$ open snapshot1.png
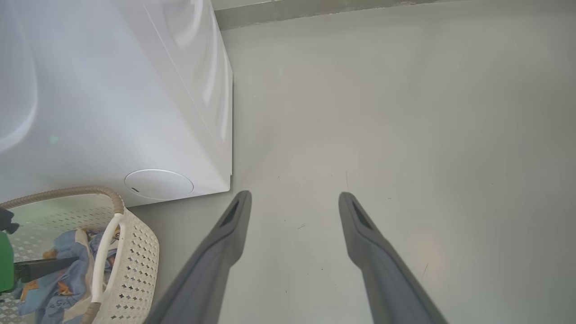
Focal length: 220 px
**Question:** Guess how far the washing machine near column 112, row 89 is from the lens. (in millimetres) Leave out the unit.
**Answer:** 221

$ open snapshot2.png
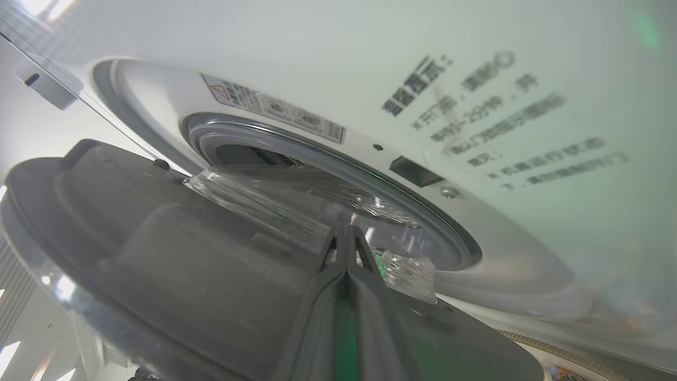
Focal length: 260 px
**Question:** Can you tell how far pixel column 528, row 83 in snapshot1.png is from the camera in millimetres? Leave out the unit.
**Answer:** 539

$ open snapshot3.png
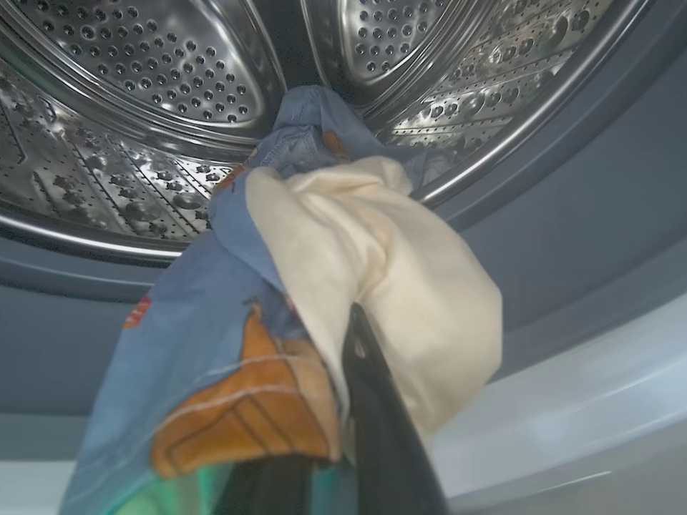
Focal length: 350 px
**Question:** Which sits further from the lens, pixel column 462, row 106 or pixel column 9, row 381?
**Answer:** pixel column 462, row 106

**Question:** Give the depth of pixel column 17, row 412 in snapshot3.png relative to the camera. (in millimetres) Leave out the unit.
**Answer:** 97

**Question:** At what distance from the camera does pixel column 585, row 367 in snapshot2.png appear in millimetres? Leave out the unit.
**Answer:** 277

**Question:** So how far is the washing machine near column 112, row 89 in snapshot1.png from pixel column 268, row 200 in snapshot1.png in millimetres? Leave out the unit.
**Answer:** 291

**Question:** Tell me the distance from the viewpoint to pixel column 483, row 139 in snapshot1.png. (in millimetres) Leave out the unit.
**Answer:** 457

